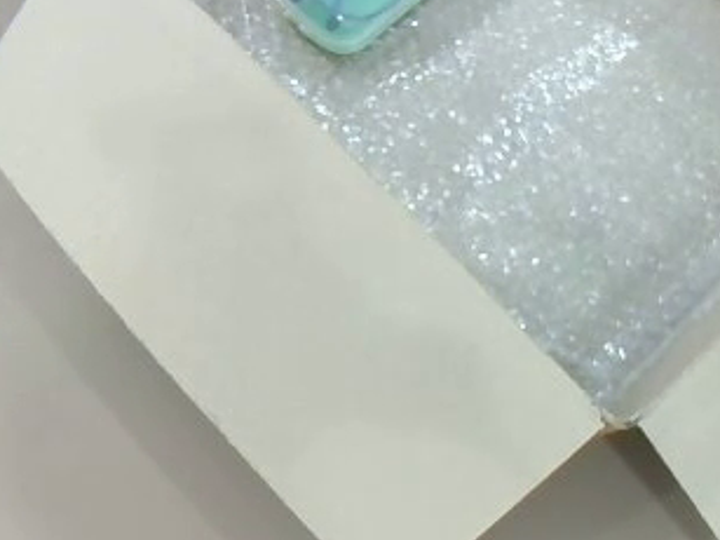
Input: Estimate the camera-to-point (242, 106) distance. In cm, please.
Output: Close to 35.8cm.
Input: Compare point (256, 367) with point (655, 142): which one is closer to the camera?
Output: Point (256, 367), by the look of it.
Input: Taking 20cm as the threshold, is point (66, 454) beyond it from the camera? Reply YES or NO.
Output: YES
